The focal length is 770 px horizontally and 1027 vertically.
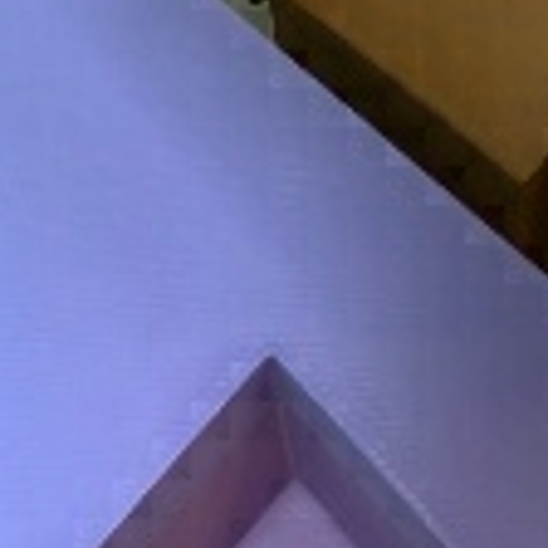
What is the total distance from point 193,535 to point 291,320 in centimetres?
1.9

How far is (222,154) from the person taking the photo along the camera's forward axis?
0.088 meters

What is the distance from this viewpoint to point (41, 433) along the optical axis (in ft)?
0.245

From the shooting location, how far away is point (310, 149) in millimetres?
86

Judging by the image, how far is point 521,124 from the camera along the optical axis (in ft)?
0.381

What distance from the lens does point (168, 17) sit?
101 millimetres

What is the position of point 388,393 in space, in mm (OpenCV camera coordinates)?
(11, 8, 71)

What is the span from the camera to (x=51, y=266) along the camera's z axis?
0.275 feet

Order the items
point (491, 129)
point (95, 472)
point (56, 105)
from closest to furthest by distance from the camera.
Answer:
1. point (95, 472)
2. point (56, 105)
3. point (491, 129)

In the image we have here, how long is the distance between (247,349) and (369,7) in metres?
0.075

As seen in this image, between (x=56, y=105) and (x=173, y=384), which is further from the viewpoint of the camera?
(x=56, y=105)

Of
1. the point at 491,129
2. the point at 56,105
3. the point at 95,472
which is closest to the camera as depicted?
the point at 95,472

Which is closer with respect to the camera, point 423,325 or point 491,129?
point 423,325

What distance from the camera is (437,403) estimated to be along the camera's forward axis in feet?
0.227

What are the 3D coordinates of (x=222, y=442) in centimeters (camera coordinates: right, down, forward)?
(-0.5, 1.2, 7.6)

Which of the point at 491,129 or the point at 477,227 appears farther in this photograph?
the point at 491,129

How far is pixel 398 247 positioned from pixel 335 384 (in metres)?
0.014

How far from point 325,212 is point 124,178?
0.91 inches

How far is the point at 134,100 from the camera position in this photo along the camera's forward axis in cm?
9.4

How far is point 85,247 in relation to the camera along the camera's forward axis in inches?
3.33

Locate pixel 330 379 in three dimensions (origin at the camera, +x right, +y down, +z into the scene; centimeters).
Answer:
(0.5, 0.7, 7.3)

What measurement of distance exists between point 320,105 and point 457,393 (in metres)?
0.033
